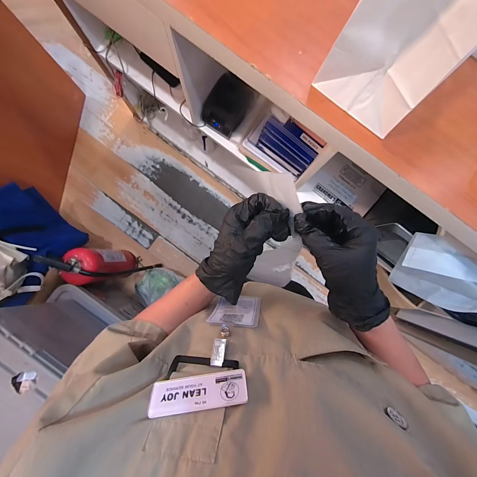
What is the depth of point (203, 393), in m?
0.19
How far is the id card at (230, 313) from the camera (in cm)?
30.8
